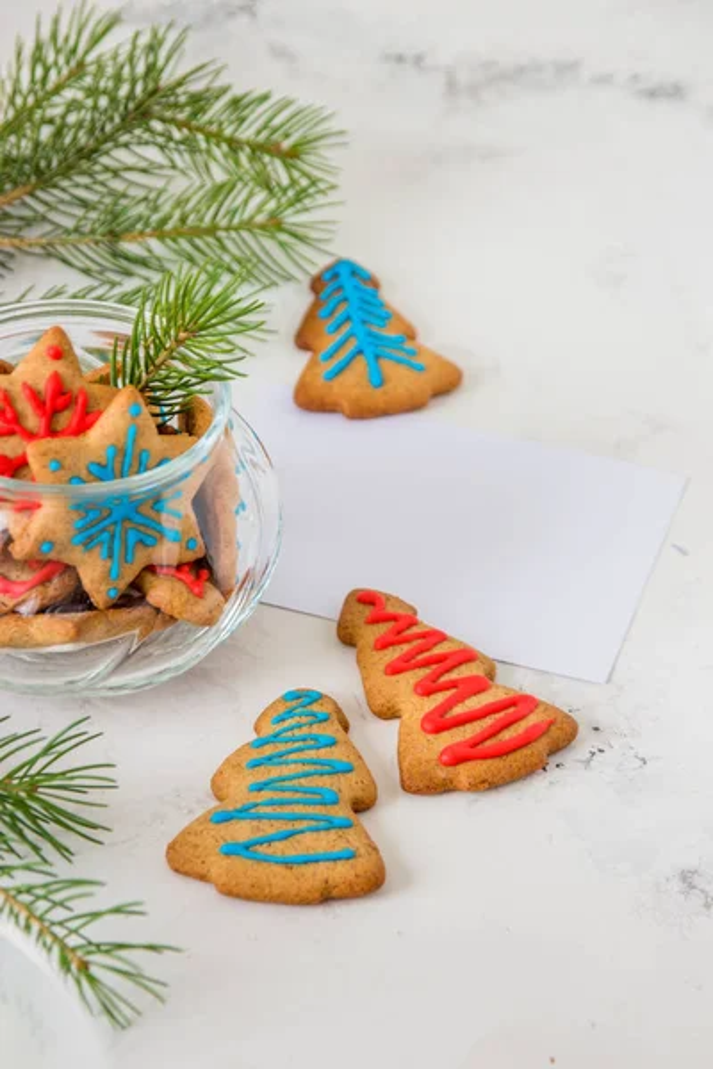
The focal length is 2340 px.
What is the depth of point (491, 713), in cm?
69.5
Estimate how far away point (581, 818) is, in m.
0.681
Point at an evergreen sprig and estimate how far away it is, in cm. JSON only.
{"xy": [186, 337], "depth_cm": 67.3}
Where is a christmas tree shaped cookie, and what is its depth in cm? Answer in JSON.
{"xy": [446, 702], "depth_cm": 69.7}
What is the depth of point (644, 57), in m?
0.978
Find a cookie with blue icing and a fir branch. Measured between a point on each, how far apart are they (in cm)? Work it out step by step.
Cookie with blue icing: pixel (287, 811), depth: about 66.5 cm
Fir branch: pixel (252, 136), depth: about 84.9 cm
Gap in the image plane: about 22.4 cm
Depth gap = 84.9 - 66.5 = 18.4 cm
Total distance = sqrt(gap in the image plane^2 + depth gap^2) = sqrt(22.4^2 + 18.4^2) = 29.0 cm
